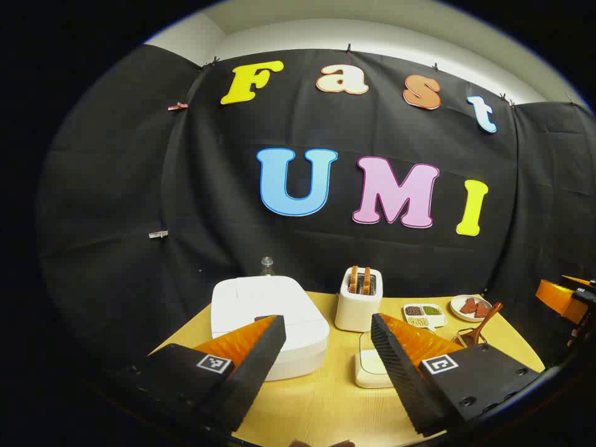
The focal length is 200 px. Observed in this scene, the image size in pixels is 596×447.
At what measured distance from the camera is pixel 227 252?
2.807ft

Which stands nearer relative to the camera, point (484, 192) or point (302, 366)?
point (302, 366)

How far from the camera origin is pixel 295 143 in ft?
2.476

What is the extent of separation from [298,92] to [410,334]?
38.36 inches

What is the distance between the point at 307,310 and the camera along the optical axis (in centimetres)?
39.7

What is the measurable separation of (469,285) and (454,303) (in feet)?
0.700

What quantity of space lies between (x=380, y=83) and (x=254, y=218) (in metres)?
0.901

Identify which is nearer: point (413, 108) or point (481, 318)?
point (481, 318)

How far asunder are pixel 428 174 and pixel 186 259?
1.176 metres

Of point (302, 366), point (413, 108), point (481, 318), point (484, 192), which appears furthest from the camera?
point (413, 108)

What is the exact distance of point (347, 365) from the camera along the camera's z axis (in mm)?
360

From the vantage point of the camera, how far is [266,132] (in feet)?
2.522

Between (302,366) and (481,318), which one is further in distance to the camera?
(481,318)

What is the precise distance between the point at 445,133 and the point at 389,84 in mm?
361

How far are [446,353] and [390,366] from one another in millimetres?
34

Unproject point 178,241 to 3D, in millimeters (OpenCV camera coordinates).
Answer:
(-591, 95, 846)

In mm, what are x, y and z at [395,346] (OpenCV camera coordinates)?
(52, 79, 82)

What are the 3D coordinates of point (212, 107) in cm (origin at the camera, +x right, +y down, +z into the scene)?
(-45.1, -64.8, 76.7)

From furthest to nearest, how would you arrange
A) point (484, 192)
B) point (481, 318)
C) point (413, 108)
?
point (413, 108)
point (484, 192)
point (481, 318)

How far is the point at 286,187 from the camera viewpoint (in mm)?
783

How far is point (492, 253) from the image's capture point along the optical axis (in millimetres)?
569

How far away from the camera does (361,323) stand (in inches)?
19.13

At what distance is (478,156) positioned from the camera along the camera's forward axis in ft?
1.817
